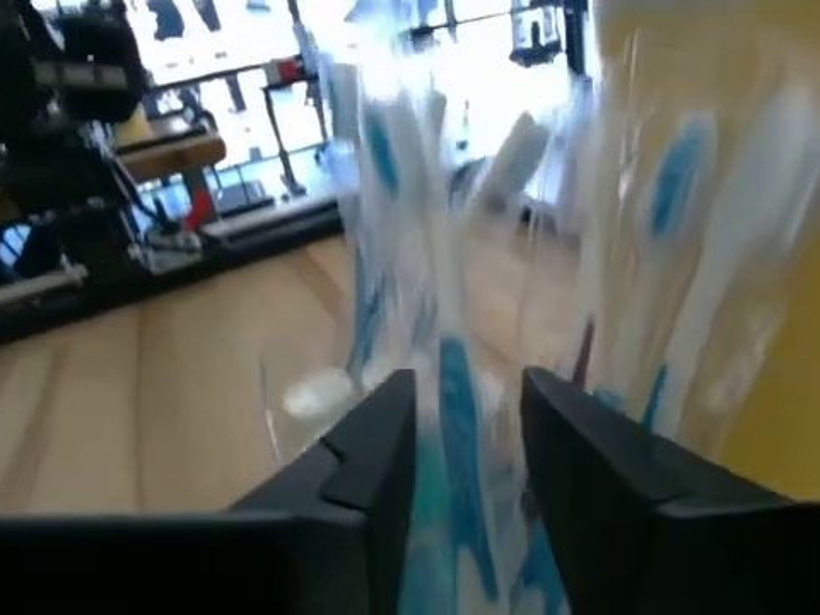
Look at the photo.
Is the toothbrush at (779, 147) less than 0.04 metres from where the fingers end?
No.
